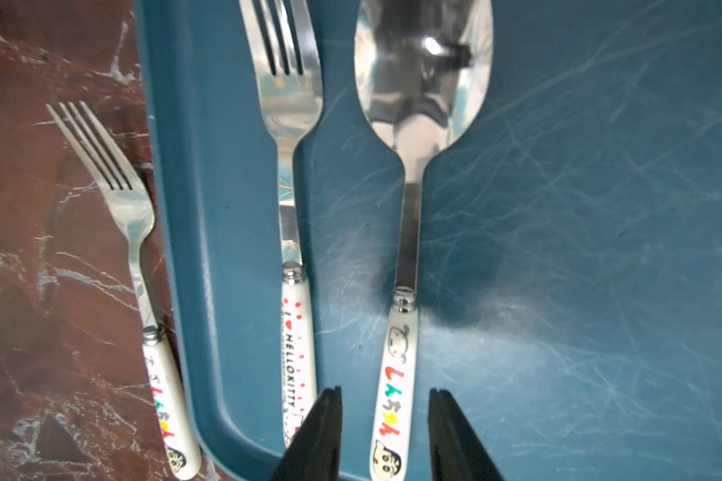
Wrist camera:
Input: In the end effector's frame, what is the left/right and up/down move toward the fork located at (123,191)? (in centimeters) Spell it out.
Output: left: eleven centimetres; up: four centimetres
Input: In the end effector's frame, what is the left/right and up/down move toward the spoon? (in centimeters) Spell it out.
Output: right: one centimetre; up: nine centimetres
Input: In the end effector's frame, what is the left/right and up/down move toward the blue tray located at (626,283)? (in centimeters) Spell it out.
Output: right: eight centimetres; up: three centimetres
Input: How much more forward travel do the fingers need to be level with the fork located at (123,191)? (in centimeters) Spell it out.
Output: six centimetres
